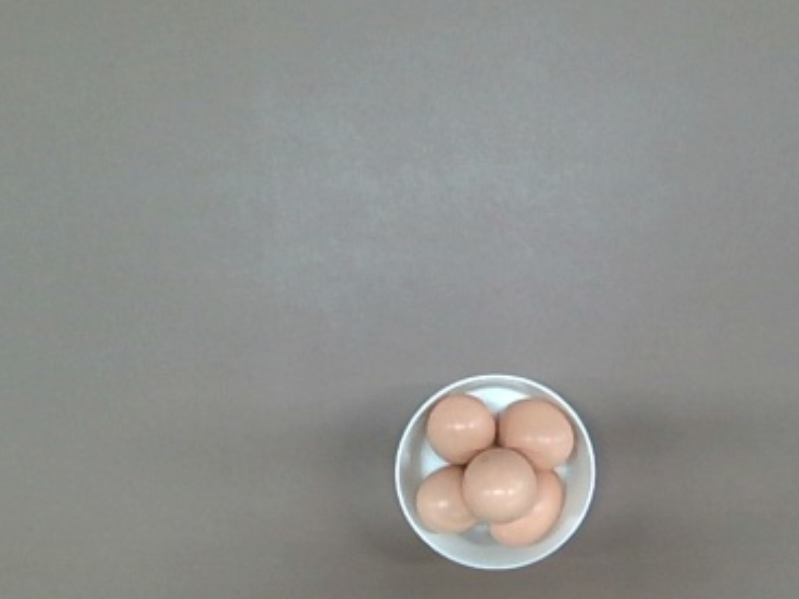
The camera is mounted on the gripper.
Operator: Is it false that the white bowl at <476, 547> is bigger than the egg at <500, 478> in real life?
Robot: no
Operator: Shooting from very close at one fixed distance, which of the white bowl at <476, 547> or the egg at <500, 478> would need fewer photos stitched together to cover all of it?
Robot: the egg
